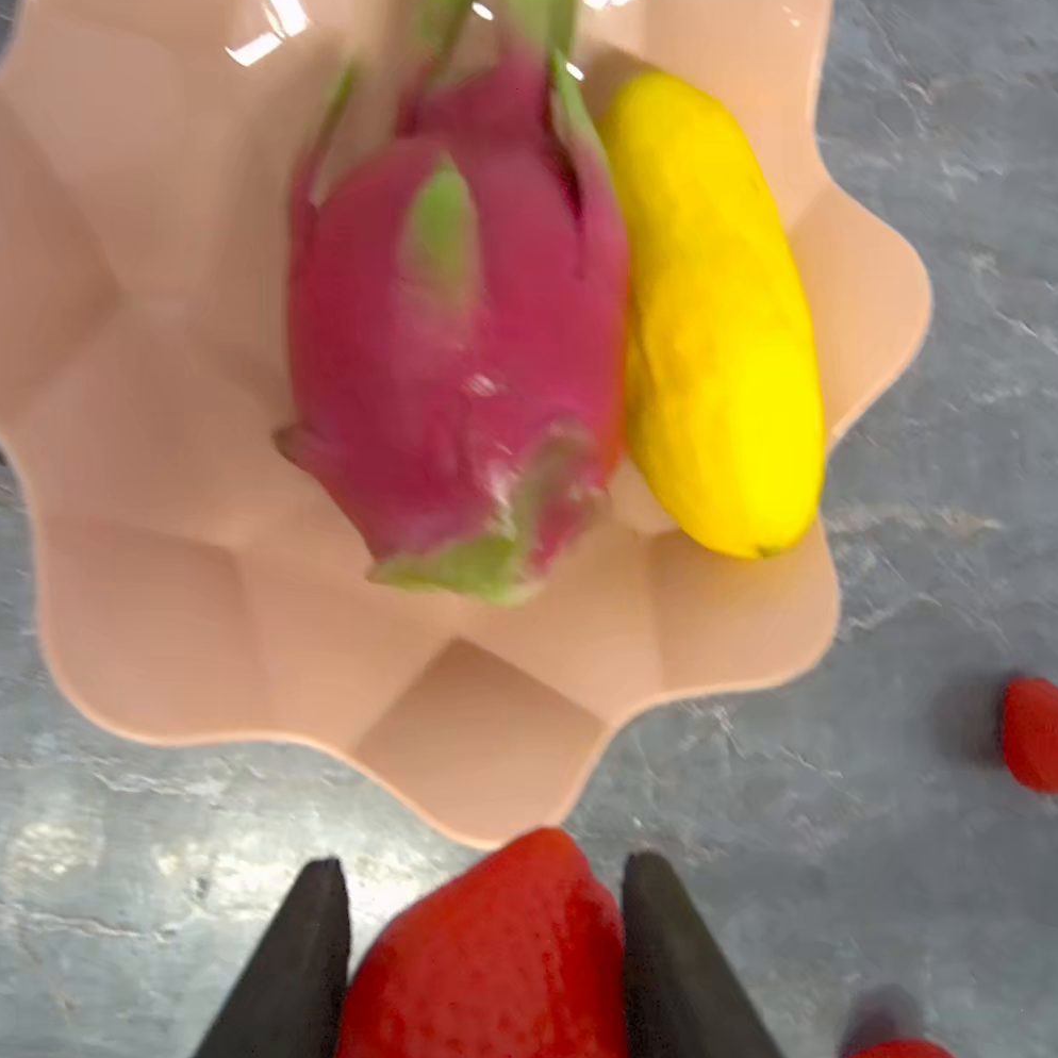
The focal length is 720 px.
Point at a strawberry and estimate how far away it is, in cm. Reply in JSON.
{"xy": [481, 1044], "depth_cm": 7.1}
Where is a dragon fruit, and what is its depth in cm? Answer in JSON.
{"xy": [460, 254], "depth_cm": 14.9}
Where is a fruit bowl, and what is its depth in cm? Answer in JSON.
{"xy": [69, 219], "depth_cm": 17.3}
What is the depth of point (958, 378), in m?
0.30
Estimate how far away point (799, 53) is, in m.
0.20
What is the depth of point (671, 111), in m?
0.18
